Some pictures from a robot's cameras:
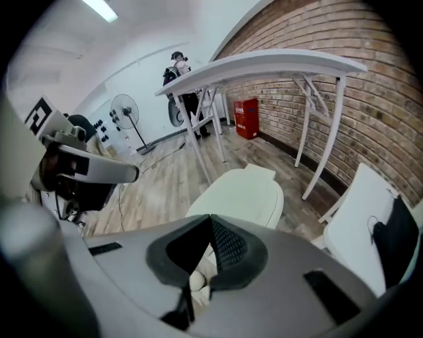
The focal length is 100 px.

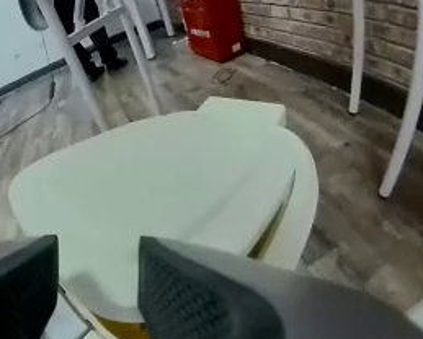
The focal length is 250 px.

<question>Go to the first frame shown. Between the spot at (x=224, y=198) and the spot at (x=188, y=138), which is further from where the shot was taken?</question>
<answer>The spot at (x=188, y=138)</answer>
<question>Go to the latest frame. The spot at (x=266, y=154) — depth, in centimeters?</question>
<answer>24.2 centimetres</answer>
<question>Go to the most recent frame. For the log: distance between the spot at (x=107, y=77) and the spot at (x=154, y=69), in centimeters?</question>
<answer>37.9 centimetres</answer>
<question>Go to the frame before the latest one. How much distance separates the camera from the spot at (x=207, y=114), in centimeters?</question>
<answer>70.8 centimetres</answer>
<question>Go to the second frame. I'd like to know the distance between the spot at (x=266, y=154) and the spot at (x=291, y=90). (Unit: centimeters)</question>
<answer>89.5 centimetres</answer>
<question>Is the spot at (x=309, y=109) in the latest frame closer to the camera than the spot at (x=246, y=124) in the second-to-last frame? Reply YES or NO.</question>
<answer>YES</answer>
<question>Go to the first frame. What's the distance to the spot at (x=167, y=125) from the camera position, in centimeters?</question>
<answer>228.4 centimetres</answer>
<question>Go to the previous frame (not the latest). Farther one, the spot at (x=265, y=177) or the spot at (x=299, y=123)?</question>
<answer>The spot at (x=299, y=123)</answer>
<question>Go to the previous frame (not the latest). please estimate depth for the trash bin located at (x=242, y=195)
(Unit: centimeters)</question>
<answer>26.6 centimetres</answer>
